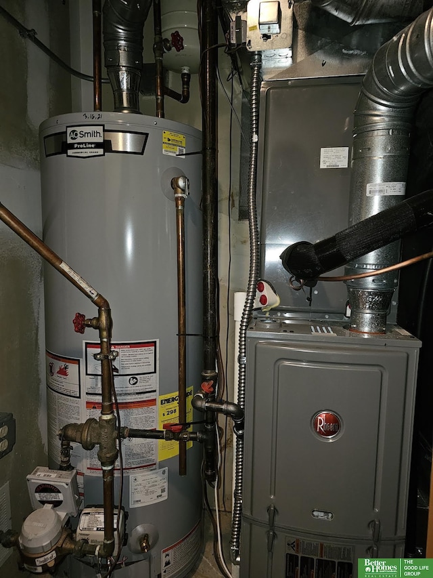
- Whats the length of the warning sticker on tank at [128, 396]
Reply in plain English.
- The overall length of the warning sticker on tank at [128, 396] works out to 0.38 meters.
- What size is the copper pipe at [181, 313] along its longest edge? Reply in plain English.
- The length of the copper pipe at [181, 313] is about 0.91 meters.
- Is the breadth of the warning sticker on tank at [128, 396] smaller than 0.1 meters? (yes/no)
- No.
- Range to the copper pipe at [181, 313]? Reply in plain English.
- Along the camera's viewing axis, the copper pipe at [181, 313] is 1.31 meters out.
